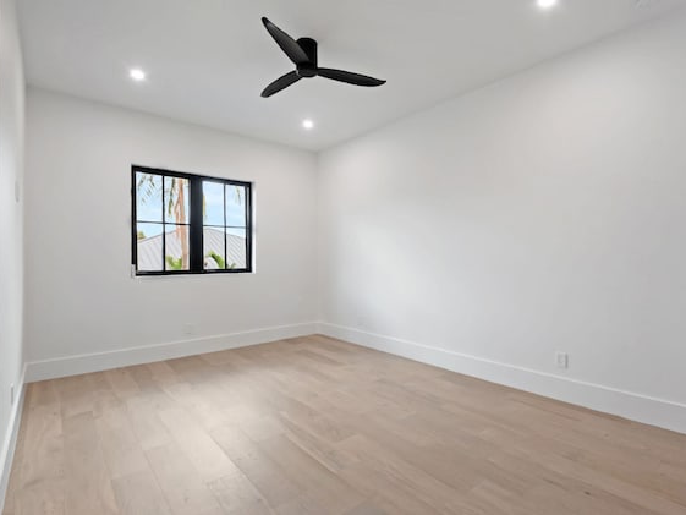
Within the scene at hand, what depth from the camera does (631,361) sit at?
2.54 metres

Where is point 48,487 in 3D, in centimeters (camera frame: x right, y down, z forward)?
(-145, 113, 190)

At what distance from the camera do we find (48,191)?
3.57 meters

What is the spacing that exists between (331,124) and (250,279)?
2190mm

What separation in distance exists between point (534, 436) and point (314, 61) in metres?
2.96

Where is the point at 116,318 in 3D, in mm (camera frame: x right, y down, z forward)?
(-2306, 625, 3907)

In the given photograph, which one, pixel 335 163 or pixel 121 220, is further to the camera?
pixel 335 163

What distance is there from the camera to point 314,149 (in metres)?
5.41

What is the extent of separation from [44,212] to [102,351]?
1.42 metres

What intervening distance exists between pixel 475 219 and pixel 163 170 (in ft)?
11.3

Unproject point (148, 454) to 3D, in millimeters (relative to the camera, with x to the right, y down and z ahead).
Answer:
(-1111, 1128, 2184)

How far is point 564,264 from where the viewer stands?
288 cm

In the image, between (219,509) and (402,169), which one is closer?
(219,509)

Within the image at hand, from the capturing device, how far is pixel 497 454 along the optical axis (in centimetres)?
211

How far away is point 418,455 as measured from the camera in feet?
6.95

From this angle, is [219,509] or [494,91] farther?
[494,91]

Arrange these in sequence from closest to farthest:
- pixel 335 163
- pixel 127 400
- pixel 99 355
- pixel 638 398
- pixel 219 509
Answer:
1. pixel 219 509
2. pixel 638 398
3. pixel 127 400
4. pixel 99 355
5. pixel 335 163

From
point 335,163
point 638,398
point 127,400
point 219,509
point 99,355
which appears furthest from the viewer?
point 335,163

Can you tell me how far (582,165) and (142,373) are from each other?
427 cm

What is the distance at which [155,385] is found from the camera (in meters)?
3.34

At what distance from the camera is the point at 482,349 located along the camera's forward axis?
3.42 meters

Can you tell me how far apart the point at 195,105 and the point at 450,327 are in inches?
136

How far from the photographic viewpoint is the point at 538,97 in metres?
3.03
